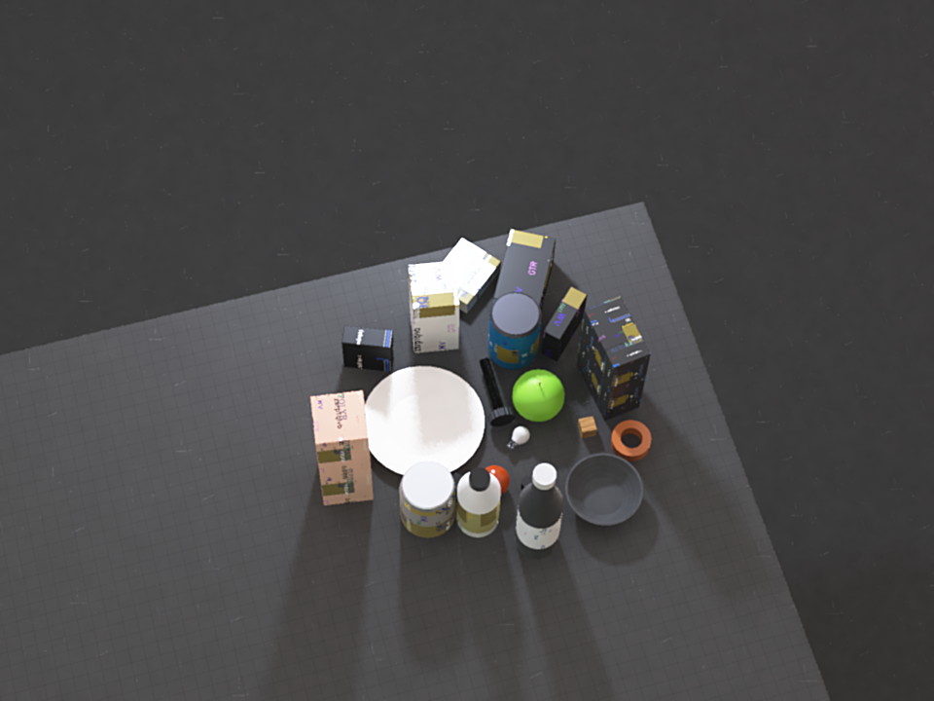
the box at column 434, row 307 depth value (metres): 2.73
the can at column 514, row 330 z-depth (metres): 2.75
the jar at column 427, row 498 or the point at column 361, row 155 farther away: point at column 361, row 155
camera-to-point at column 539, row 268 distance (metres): 2.84
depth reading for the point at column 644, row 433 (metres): 2.78
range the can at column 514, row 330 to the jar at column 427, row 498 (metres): 0.28
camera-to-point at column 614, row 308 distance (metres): 2.70
